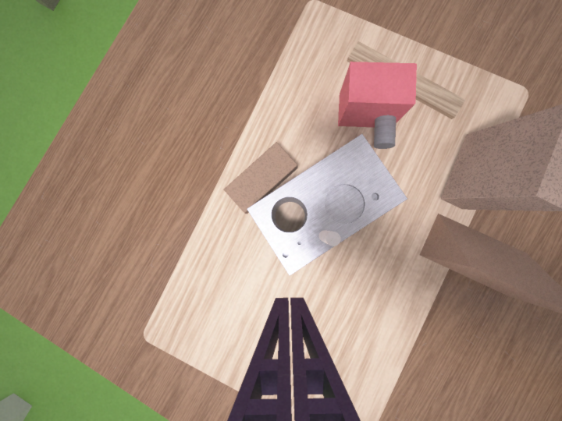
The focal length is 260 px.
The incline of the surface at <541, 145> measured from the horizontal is 78°.
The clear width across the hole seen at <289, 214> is 1.7 in.
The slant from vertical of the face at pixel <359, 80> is 90°.
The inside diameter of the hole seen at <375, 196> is 0.4 in.
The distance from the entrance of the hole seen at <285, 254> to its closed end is 0.4 in.
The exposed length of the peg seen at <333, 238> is 2.7 in.
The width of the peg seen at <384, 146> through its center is 1.0 in.
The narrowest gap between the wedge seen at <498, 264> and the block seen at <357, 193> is 2.7 in.
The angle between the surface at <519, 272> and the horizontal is 60°.
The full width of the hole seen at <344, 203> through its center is 1.8 in.
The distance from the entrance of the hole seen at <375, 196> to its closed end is 0.2 in.
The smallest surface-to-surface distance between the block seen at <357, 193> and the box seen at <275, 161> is 0.2 in.
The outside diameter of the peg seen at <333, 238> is 0.5 in.
